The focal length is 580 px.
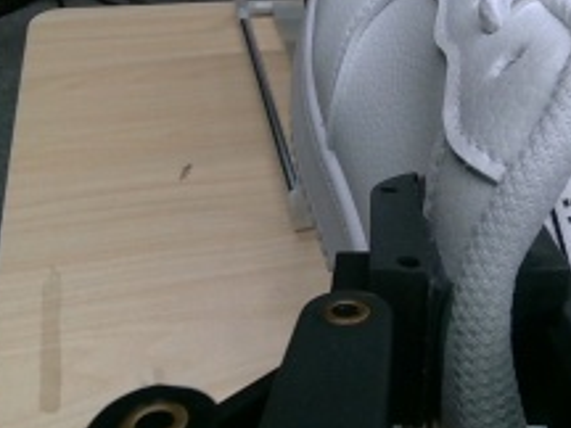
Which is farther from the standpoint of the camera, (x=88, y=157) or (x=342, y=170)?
(x=88, y=157)

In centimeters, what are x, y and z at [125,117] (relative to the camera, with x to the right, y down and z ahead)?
(-11.5, -7.2, 45.3)

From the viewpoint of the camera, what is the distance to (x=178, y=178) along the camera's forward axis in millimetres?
412

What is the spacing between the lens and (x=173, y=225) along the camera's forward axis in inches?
15.20

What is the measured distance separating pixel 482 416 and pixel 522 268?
0.82 inches

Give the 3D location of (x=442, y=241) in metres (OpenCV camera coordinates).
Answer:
(0.025, 0.004, 0.088)

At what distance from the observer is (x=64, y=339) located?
33.8cm

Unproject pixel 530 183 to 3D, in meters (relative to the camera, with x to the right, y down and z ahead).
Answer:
(0.035, -0.004, 0.077)

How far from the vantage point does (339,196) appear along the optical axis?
0.466 ft

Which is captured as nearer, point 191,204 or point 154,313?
point 154,313

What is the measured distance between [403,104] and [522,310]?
0.212ft

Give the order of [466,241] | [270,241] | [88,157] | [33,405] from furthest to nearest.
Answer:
[88,157] > [270,241] > [33,405] > [466,241]

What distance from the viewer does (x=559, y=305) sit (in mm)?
75

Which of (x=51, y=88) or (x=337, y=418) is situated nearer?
(x=337, y=418)

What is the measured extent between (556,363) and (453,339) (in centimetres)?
1.4

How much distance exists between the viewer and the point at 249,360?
1.070 feet

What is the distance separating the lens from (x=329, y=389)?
2.36 inches

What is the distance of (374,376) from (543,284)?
0.031m

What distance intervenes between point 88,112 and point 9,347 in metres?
0.188

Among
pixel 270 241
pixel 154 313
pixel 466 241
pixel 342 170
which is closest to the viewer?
pixel 466 241

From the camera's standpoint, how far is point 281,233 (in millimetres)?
382

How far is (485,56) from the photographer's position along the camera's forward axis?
0.319 ft

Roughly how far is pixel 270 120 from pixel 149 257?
140mm
